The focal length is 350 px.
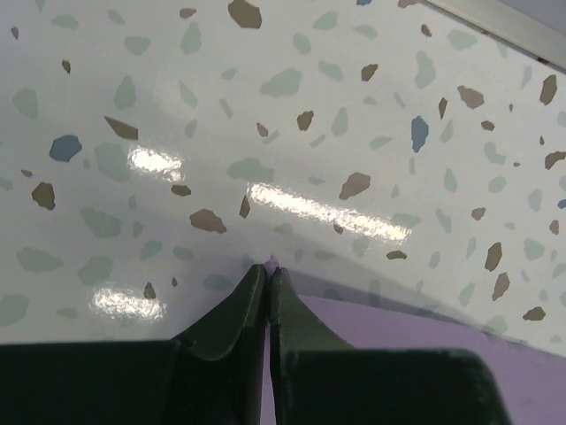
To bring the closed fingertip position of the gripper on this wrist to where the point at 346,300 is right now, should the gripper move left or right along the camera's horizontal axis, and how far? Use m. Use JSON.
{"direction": "right", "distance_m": 0.044}

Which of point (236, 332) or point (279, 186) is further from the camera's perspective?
point (279, 186)

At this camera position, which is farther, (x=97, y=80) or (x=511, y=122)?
(x=511, y=122)

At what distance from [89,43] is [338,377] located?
0.201m

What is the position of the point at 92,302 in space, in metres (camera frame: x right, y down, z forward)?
(-0.106, 0.047, 0.184)

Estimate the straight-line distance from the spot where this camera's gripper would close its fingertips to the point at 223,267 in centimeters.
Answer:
5.8

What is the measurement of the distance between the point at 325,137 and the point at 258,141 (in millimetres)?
39

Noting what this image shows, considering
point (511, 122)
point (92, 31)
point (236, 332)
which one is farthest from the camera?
point (511, 122)

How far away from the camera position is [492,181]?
0.230 metres

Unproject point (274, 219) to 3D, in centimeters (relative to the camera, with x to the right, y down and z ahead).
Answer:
(-0.8, 0.2, 20.1)

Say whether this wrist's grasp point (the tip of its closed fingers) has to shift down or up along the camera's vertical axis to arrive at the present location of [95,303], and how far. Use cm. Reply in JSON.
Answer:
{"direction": "down", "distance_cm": 2.3}

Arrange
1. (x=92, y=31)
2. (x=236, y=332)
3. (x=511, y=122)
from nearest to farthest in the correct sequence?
(x=236, y=332), (x=92, y=31), (x=511, y=122)

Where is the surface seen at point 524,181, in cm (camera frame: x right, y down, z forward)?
(16.3, -2.3, 23.6)

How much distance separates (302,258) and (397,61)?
0.132 meters

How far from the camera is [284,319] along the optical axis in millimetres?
88

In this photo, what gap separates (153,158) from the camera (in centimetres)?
18.3

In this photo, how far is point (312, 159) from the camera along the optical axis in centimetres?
20.2

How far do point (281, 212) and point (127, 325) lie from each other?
10.6 cm

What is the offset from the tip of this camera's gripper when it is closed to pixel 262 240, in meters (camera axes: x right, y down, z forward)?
(-0.007, -0.010, 0.052)

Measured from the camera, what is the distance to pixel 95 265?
183 millimetres

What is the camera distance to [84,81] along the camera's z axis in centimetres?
17.2

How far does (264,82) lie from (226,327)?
14.8 centimetres

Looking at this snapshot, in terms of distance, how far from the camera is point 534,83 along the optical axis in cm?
22.8

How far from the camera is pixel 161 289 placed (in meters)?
0.191

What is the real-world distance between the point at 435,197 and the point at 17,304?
247mm

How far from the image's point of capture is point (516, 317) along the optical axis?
24.8 cm

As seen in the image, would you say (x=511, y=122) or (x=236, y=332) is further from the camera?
(x=511, y=122)
